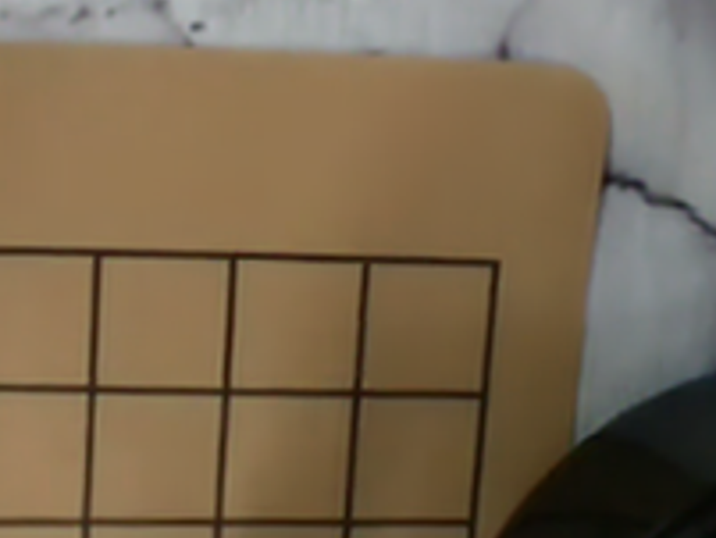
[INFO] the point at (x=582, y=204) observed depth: 10.9 inches
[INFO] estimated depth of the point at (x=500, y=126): 10.6 inches
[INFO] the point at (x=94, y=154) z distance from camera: 10.1 inches
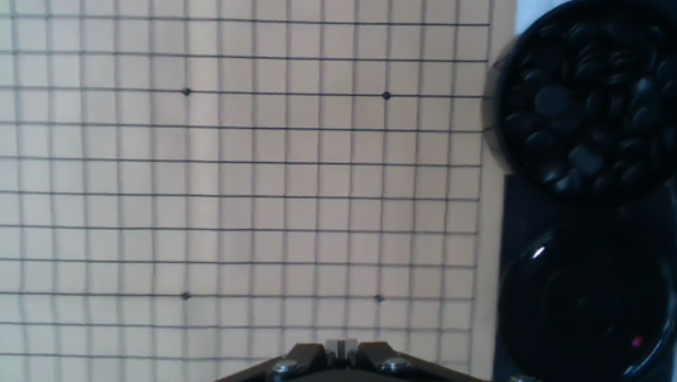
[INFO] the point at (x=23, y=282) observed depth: 15.8 inches
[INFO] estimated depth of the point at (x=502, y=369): 16.1 inches
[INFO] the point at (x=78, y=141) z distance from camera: 15.4 inches
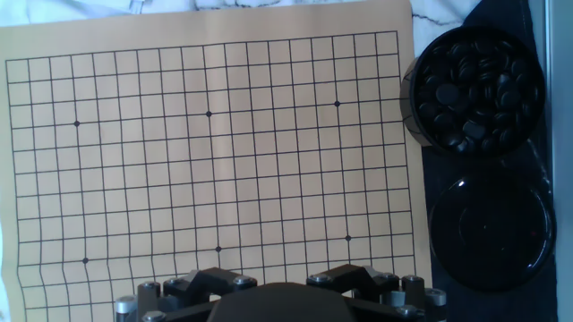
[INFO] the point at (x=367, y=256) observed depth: 16.6 inches
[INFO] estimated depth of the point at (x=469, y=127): 15.3 inches
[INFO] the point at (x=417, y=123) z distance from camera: 15.0 inches
